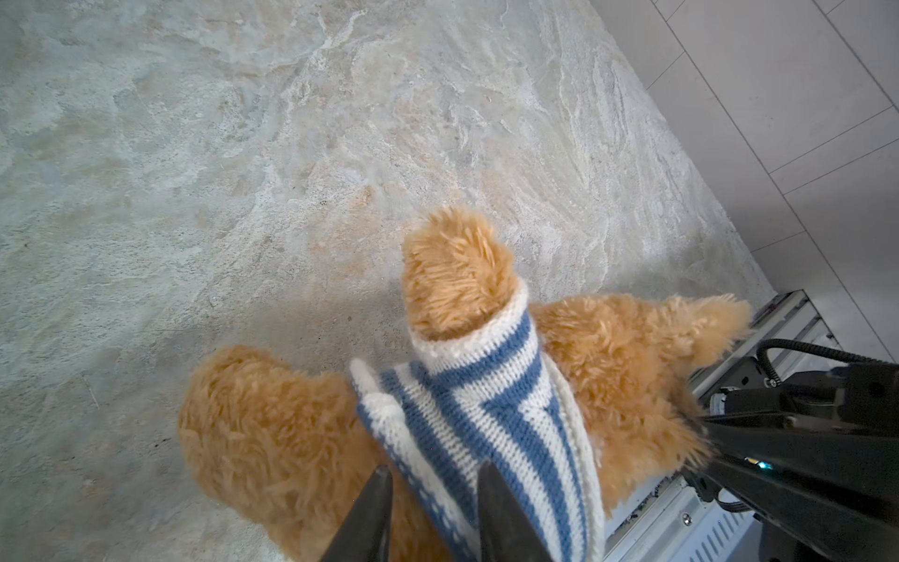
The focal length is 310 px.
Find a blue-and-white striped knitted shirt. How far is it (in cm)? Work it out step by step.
Pixel: (479, 403)
Edges: (410, 484), (579, 412)
Size in pixels = √((579 − 410)² + (484 − 412)²) = 184 px
Actual size ≈ 6.4 cm
Depth = focal length × actual size / size in pixels = 310 × 6.4 / 184 = 10.8 cm
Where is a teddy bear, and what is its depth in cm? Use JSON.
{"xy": [638, 342], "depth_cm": 14.0}
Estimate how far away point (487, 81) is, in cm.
42.2
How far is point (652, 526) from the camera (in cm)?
30.2
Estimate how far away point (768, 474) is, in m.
0.118
